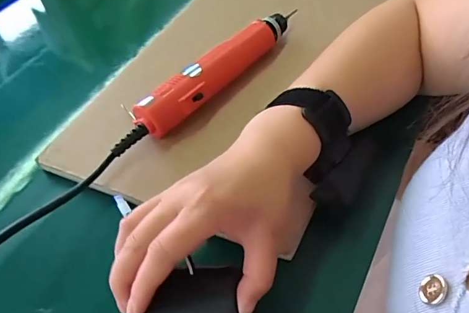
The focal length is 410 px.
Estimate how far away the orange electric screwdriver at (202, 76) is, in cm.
40.7
